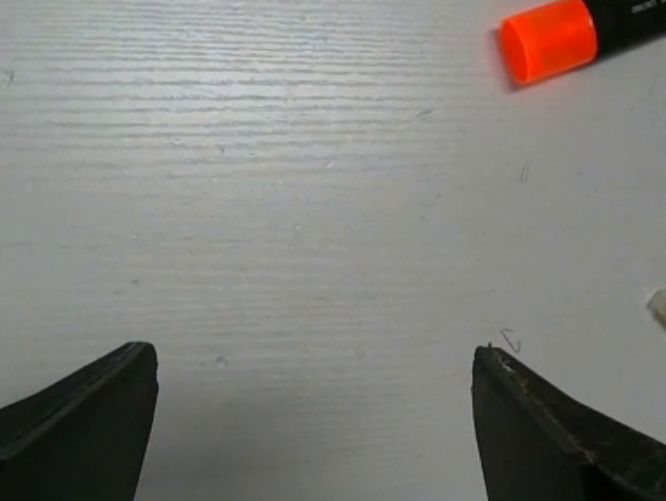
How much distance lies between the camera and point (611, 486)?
73 mm

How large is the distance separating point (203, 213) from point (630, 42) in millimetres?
186

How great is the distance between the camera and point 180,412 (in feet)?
0.835

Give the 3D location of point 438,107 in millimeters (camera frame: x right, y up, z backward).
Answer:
(42, 56, -274)

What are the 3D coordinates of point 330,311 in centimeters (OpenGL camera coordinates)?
(-0.1, -2.4, -26.6)

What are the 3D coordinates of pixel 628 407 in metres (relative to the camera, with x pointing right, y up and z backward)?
(0.131, -0.070, -0.299)

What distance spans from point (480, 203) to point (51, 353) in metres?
0.174

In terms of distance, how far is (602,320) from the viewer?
0.964 ft

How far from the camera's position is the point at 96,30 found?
9.61 inches

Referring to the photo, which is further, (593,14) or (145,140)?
(593,14)

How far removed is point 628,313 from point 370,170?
13.2 centimetres

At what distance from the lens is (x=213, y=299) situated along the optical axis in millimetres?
256

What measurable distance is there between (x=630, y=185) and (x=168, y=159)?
0.633 ft

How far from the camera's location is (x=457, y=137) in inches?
10.86

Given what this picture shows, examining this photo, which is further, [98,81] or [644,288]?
[644,288]

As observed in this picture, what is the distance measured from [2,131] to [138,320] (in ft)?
0.263

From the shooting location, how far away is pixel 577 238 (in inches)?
11.40

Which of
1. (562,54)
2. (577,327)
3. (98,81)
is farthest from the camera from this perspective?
(577,327)

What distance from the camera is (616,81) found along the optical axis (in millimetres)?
291

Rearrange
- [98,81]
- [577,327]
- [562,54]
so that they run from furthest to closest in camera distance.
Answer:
[577,327] → [562,54] → [98,81]

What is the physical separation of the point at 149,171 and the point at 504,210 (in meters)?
0.141

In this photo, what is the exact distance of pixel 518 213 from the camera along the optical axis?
28.3 cm

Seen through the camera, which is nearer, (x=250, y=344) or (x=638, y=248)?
(x=250, y=344)
